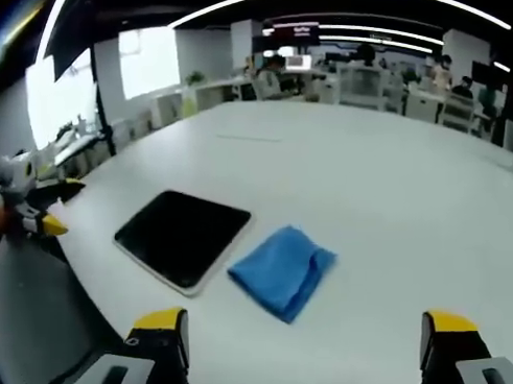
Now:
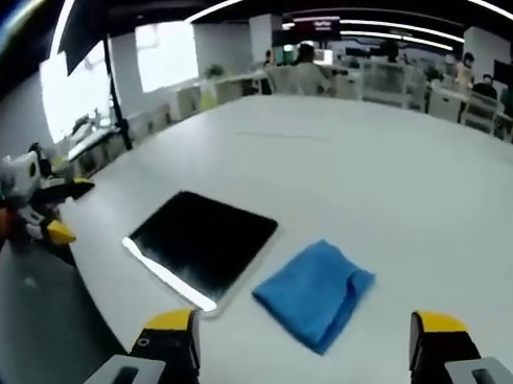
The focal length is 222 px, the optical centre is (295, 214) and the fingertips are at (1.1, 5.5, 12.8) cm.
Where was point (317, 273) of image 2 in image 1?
[284, 253]
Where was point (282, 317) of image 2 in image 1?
[253, 290]
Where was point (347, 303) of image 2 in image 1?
[310, 277]
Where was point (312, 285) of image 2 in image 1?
[280, 263]
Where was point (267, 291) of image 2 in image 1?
[241, 269]
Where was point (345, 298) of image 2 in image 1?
[308, 273]
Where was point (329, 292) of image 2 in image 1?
[294, 269]
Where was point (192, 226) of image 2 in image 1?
[176, 220]
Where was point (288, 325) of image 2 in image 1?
[258, 296]
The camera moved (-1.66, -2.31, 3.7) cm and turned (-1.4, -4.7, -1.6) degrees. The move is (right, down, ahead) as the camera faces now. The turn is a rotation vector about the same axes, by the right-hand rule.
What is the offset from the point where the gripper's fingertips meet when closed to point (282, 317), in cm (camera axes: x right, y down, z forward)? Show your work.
Match in image 1: (253, 290)
Lens distortion: too large to triangulate
Estimated depth ~ 19.6 cm
Right of the camera ~ -1.2 cm
Down from the camera ~ 9.9 cm
From the fingertips = (right, down, depth) - fingertips = (-1.2, 9.9, 19.6) - (1.1, 5.5, 12.8) = (-2.3, 4.4, 6.8) cm
If I closed now, would that point be between the fingertips? no
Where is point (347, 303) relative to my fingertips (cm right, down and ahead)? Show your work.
Match in image 1: (310, 277)
Lens distortion: too large to triangulate
Estimated depth ~ 20.3 cm
Right of the camera ~ 5.2 cm
Down from the camera ~ 8.8 cm
From the fingertips = (right, down, depth) - fingertips = (5.2, 8.8, 20.3) - (1.1, 5.5, 12.8) = (4.1, 3.3, 7.5) cm
If I closed now, would that point be between the fingertips? no
